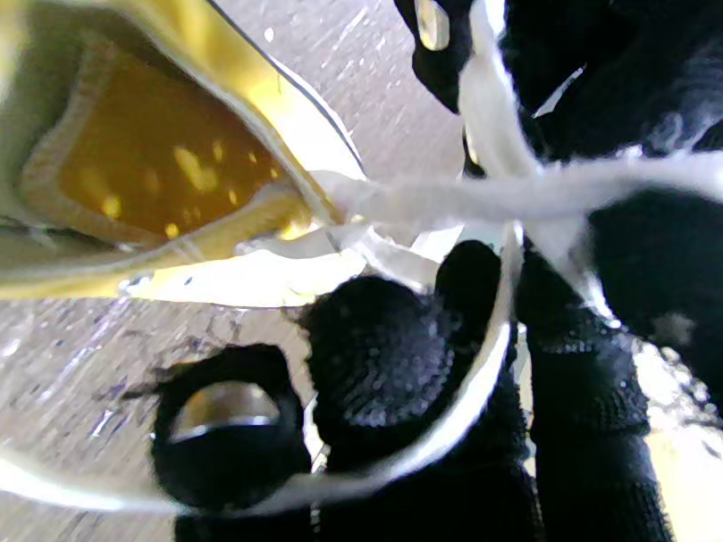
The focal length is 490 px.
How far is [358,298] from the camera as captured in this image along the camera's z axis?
0.230ft

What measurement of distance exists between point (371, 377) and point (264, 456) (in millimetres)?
20

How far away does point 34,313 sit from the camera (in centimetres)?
15.6

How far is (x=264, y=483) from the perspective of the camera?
0.07 meters

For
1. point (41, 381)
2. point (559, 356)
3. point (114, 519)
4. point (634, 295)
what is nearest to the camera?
point (634, 295)

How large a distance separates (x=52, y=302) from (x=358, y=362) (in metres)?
0.13

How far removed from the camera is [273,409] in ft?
0.24

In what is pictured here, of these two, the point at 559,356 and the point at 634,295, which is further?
the point at 559,356

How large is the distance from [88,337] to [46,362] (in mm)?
16

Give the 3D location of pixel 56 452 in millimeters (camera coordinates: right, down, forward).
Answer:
(-109, 66, 191)

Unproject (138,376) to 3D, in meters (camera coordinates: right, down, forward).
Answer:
(-0.091, 0.044, 0.216)

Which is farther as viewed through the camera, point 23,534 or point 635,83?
point 23,534

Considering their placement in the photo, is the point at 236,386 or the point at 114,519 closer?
the point at 236,386

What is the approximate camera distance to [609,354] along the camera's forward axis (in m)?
0.10

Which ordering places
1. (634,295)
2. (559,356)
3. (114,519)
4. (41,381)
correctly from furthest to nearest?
(114,519) → (41,381) → (559,356) → (634,295)

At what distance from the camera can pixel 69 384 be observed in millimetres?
183

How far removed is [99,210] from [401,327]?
90mm

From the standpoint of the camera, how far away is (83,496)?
22.1 cm

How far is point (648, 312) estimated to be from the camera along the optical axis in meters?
0.06

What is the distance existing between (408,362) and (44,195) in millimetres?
95

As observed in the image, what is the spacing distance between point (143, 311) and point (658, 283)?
0.609 feet

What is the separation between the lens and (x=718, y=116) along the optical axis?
8.3cm

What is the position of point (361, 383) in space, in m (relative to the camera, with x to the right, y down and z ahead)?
(0.000, 0.016, 0.068)
